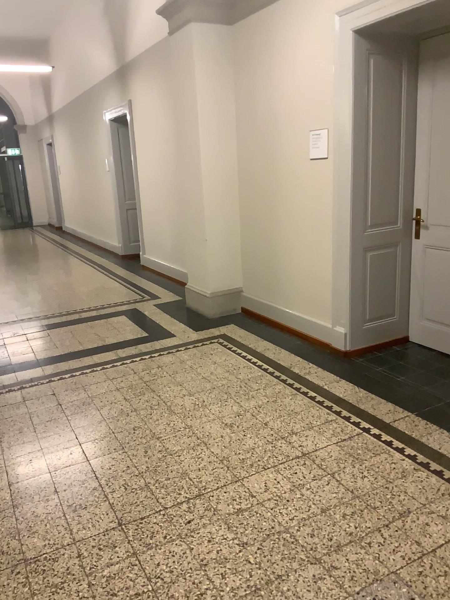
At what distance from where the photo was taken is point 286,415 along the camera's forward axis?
3062 mm

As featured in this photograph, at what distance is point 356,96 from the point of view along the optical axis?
347 cm

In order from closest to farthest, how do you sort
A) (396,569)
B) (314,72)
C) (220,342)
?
(396,569)
(314,72)
(220,342)

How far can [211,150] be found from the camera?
4816 mm

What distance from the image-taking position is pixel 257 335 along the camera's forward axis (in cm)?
448

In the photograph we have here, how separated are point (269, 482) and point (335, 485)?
0.31m

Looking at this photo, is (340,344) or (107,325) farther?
(107,325)

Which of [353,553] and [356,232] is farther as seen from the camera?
[356,232]

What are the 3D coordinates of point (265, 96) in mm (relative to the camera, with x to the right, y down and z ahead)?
(358, -1729, 4359)

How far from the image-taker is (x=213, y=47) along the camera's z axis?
4.68 metres

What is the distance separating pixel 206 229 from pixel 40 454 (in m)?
2.73

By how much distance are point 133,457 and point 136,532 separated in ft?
1.93

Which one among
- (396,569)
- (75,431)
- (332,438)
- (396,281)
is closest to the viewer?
(396,569)

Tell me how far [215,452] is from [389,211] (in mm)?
2285

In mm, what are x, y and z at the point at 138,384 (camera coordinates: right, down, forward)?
(-623, 661, 3613)

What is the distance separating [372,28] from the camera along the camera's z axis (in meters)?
3.29

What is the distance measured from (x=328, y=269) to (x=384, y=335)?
73cm

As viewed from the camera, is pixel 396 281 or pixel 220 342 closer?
pixel 396 281

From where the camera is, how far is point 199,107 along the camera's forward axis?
4.68 metres

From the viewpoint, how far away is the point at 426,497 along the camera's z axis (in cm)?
225

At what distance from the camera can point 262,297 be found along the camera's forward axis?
4.93 metres

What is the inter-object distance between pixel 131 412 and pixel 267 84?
2.96m

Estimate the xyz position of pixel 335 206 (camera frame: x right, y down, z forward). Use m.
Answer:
(0.83, -0.65, 3.71)
